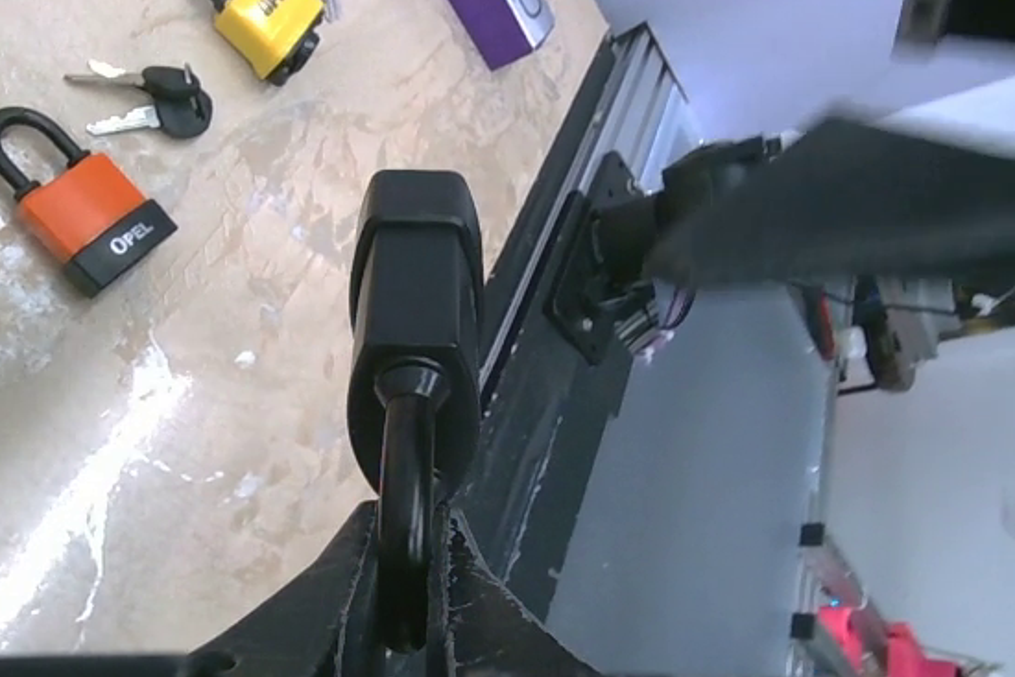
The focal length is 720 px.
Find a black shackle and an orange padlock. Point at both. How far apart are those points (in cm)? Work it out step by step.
Black shackle: pixel (13, 117), depth ≈ 27.0 cm
Orange padlock: pixel (91, 214), depth ≈ 27.4 cm
Gap across the image ≈ 4.6 cm
Depth gap = 27.4 − 27.0 = 0.4 cm
Total distance = √(gap across the image² + depth gap²) = √(4.6² + 0.4²) = 4.6 cm
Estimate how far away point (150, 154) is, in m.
0.318
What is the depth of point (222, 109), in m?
0.349
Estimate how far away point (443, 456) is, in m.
0.138
